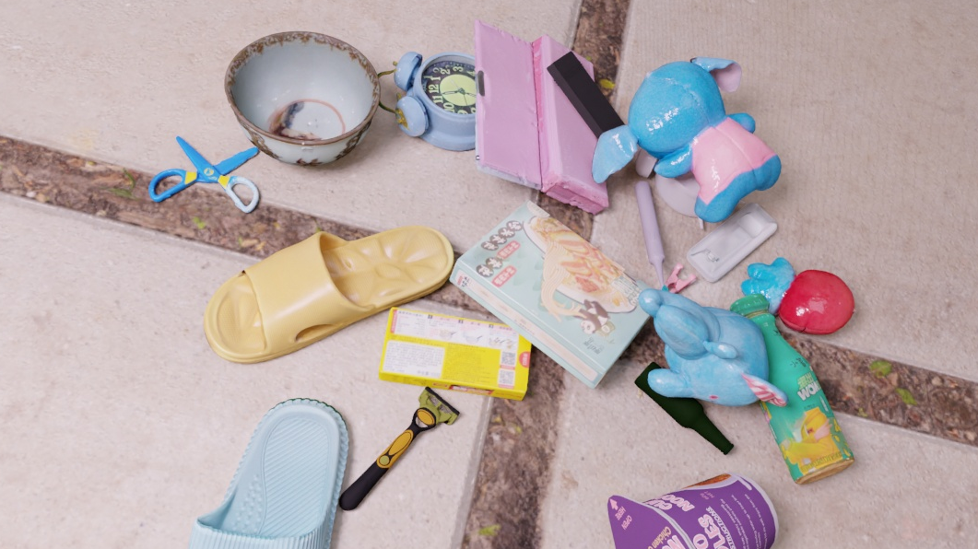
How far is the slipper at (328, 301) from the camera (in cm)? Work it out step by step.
Edges: (205, 338), (445, 235)
True span across the line of sight ≈ 26.6 cm
Span in pixels = sqrt((445 - 205)^2 + (338 - 235)^2) = 261 px
Focal length ≈ 850 px
Depth = focal length * true span / span in pixels = 850 * 26.6 / 261 = 86.6 cm
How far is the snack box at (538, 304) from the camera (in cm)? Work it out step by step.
Edges: (484, 235), (629, 345)
True span across the line of sight ≈ 19.8 cm
Span in pixels = sqrt((629 - 484)^2 + (345 - 235)^2) = 182 px
Depth = focal length * true span / span in pixels = 850 * 19.8 / 182 = 92.5 cm
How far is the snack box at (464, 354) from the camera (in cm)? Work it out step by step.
Edges: (383, 344), (529, 366)
True span across the line of sight ≈ 15.4 cm
Span in pixels = sqrt((529 - 383)^2 + (366 - 344)^2) = 148 px
Depth = focal length * true span / span in pixels = 850 * 15.4 / 148 = 88.4 cm
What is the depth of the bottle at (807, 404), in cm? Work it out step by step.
Edges: (744, 296), (829, 475)
True span across the line of sight ≈ 21.7 cm
Span in pixels = sqrt((829 - 744)^2 + (475 - 296)^2) = 198 px
Depth = focal length * true span / span in pixels = 850 * 21.7 / 198 = 93.2 cm
